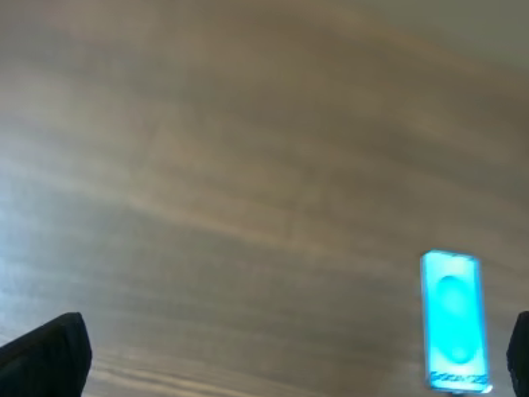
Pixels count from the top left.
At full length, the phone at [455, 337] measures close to 15cm.
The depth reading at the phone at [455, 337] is 47cm.
